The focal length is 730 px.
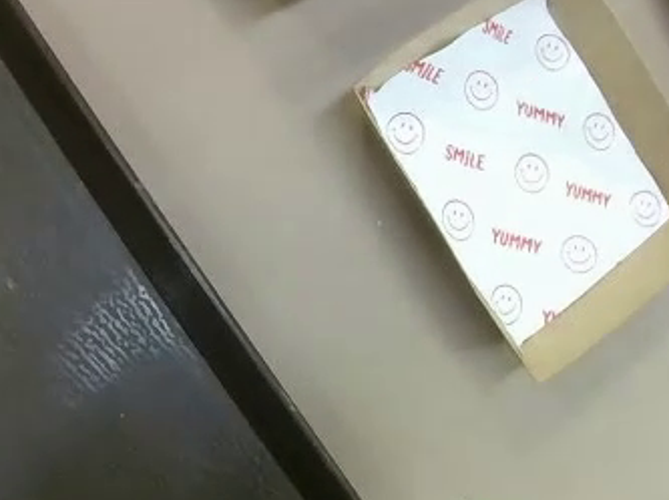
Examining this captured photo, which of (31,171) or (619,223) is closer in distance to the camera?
(31,171)

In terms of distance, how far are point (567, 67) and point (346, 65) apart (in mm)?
109

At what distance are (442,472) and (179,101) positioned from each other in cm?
19.8

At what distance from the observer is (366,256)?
0.309 metres

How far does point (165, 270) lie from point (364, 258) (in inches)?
3.32

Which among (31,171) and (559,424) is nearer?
(31,171)

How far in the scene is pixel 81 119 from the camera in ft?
0.860

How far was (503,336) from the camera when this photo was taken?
322 millimetres

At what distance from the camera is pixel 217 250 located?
0.295 metres

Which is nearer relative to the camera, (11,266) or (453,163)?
(11,266)

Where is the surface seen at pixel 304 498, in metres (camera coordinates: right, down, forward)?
(-0.012, 0.105, 0.295)

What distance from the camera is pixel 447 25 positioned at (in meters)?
0.306

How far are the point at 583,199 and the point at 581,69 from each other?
64 mm

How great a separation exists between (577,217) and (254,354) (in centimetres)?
16.8

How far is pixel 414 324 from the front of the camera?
0.313 metres

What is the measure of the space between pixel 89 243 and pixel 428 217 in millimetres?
138

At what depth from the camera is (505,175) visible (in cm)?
32.4

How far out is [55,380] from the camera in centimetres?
27.4

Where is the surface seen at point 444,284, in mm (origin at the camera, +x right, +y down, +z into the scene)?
(49, 15, 317)

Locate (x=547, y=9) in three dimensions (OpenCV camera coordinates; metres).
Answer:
(0.103, -0.117, 0.330)

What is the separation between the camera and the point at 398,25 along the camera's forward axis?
0.317 meters
